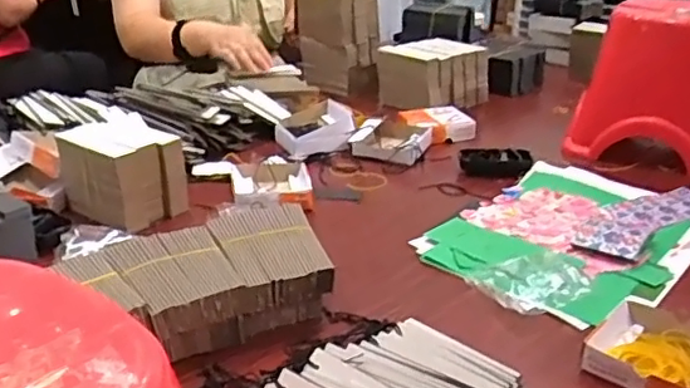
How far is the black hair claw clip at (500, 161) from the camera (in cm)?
110.4
